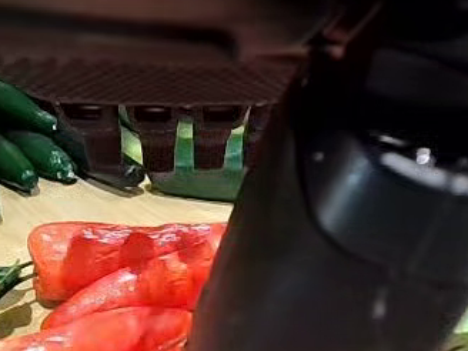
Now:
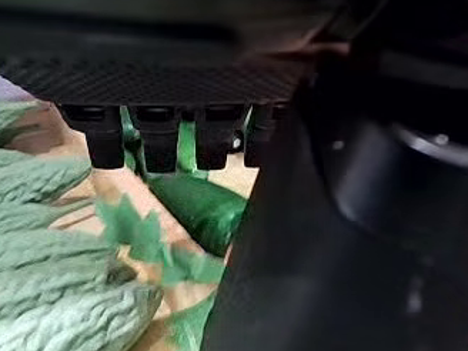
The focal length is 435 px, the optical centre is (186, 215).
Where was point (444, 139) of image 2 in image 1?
on the gripper
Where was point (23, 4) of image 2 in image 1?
on the gripper
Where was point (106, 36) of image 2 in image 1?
on the gripper
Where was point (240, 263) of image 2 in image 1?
on the gripper
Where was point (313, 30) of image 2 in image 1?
on the gripper
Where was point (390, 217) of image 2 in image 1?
on the gripper
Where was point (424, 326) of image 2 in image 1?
on the gripper
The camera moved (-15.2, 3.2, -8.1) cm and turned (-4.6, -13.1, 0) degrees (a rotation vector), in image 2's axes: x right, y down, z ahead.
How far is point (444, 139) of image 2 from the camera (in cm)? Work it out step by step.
In image 1: it moves with the camera, so can't triangulate
Depth ≈ 4.7 cm
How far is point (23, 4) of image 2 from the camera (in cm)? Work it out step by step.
In image 1: it moves with the camera, so can't triangulate
Depth ≈ 5.3 cm
